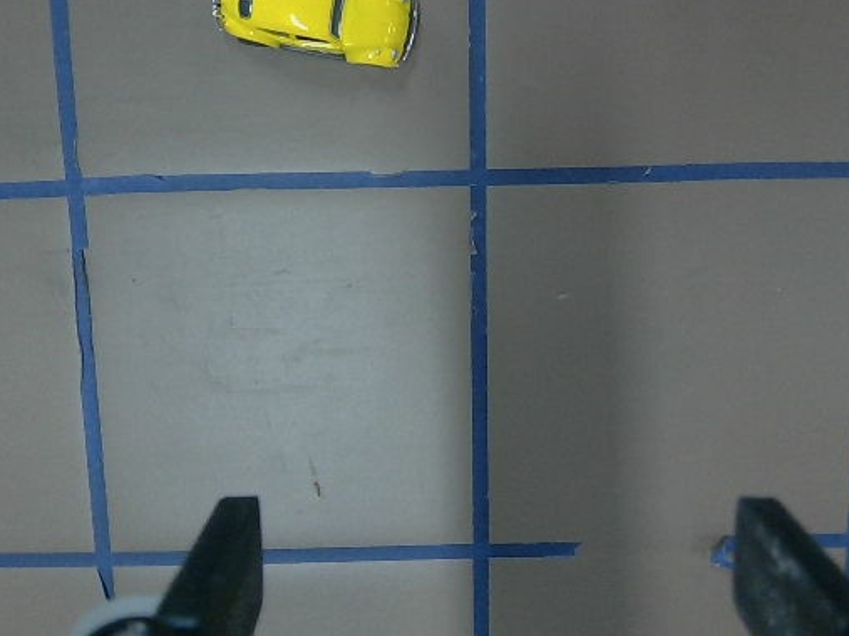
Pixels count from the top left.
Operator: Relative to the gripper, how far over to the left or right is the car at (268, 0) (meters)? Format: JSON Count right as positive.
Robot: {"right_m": -0.104}
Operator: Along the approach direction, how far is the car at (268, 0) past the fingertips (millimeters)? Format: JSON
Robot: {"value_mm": 291}
